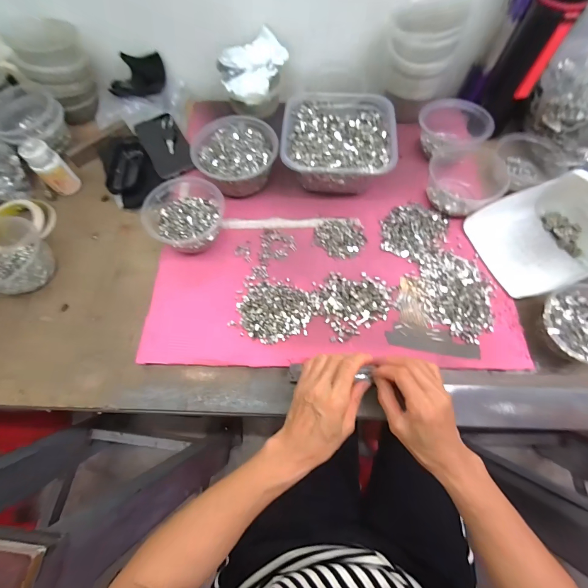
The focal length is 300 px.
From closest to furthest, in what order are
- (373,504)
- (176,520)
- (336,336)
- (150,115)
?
(176,520)
(336,336)
(373,504)
(150,115)

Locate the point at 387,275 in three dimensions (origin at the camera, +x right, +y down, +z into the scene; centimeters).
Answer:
(14.0, -2.7, 45.4)

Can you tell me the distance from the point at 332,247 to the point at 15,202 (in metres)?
0.536

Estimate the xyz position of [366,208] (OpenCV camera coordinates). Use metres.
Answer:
(0.122, -0.143, 0.508)

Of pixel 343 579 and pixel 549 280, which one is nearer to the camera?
pixel 343 579

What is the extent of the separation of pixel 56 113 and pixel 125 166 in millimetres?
148

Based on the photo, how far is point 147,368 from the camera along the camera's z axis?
0.412 metres

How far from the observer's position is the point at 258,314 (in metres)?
0.424

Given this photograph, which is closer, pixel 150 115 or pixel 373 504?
pixel 373 504

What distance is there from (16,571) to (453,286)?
65.5 centimetres

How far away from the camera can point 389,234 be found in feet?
1.563

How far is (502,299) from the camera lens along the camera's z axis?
43.5 centimetres

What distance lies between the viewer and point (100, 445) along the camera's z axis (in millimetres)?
919

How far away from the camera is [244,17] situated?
1.009 m

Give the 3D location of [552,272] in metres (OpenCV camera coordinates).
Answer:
(0.379, -0.032, 0.446)

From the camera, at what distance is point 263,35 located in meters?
0.532

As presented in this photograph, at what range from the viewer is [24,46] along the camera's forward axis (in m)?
0.489

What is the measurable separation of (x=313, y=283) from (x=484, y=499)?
0.310 meters

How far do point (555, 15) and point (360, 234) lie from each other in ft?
1.252

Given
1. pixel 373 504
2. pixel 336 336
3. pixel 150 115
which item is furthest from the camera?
pixel 150 115

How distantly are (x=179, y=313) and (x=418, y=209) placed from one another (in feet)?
1.311

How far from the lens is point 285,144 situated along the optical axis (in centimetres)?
47.0
